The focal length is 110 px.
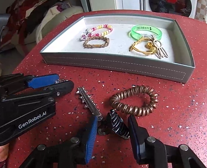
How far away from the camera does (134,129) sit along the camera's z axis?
0.275 feet

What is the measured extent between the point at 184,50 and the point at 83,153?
0.734 feet

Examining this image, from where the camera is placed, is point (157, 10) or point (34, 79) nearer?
point (34, 79)

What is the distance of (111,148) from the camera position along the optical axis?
113 mm

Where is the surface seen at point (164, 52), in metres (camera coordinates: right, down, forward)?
(0.115, -0.062, 0.187)

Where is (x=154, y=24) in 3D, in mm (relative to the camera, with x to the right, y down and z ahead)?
(142, -175, 270)

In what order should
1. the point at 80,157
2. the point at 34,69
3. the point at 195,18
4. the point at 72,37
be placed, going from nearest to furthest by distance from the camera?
the point at 80,157
the point at 34,69
the point at 72,37
the point at 195,18

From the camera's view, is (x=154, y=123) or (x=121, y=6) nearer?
(x=154, y=123)

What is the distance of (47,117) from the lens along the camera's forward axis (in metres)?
0.101

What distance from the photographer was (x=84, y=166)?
0.103 m

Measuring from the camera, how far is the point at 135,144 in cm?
7.0

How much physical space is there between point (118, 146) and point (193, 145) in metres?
0.096

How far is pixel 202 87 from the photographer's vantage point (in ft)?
0.440

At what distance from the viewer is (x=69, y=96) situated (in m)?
0.171

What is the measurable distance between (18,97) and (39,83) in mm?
84

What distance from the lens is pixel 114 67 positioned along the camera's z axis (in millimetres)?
179

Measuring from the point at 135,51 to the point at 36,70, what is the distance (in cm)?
23.4

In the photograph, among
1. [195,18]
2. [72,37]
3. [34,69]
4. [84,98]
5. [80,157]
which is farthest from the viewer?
[195,18]

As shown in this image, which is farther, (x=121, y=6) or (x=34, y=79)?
(x=121, y=6)

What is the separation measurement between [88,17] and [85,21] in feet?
0.066

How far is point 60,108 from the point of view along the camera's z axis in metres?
0.160

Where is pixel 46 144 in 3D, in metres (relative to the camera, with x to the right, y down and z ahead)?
(-0.081, 0.082, 0.126)
